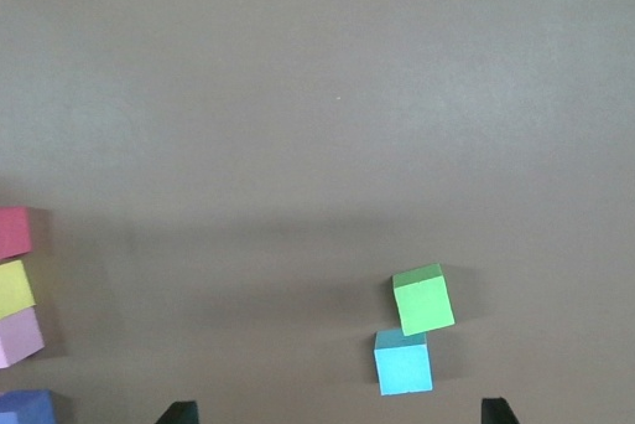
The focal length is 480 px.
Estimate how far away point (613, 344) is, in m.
0.60
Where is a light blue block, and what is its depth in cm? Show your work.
Pixel: (401, 356)
Endpoints: (398, 328), (406, 392)
Size in pixels = sqrt((406 - 398)^2 + (392 - 328)^2) = 64 px
Physical size: about 7.6 cm
Distance from the camera = focal length * physical size / size in pixels = 480 * 7.6 / 64 = 57.0 cm
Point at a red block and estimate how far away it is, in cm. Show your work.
Pixel: (0, 226)
Endpoints: (3, 207), (3, 258)
Size in pixels = 258 - 207 = 51 px
Physical size: about 6.2 cm
Distance from the camera = focal length * physical size / size in pixels = 480 * 6.2 / 51 = 58.4 cm
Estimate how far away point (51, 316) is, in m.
0.64
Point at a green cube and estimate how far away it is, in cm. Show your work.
Pixel: (421, 288)
Endpoints: (415, 269), (429, 330)
Size in pixels = sqrt((429 - 415)^2 + (330 - 269)^2) = 63 px
Physical size: about 7.3 cm
Distance from the camera = focal length * physical size / size in pixels = 480 * 7.3 / 63 = 55.6 cm
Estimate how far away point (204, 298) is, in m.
0.62
